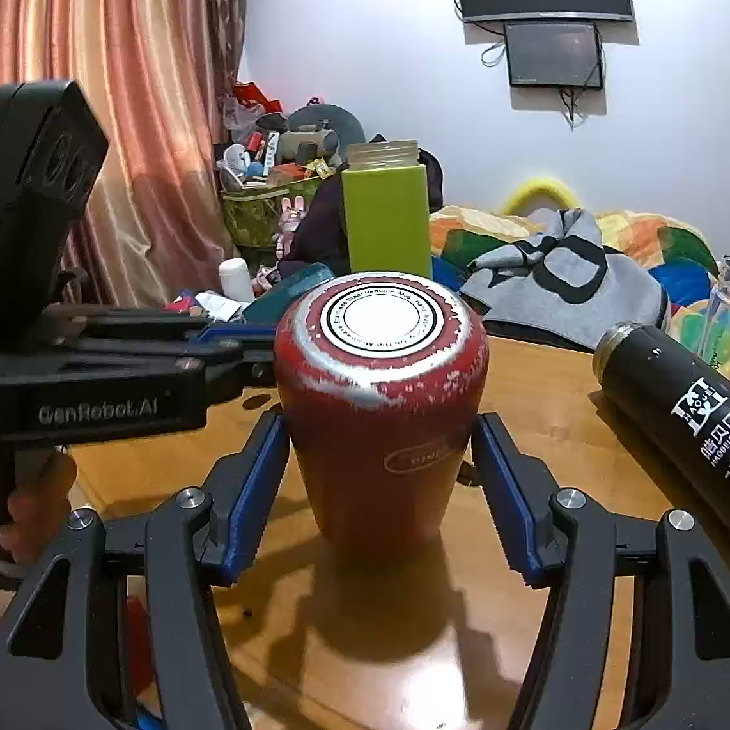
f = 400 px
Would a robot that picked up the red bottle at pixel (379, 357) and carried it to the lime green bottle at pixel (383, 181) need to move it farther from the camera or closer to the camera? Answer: farther
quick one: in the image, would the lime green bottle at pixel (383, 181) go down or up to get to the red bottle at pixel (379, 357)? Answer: down
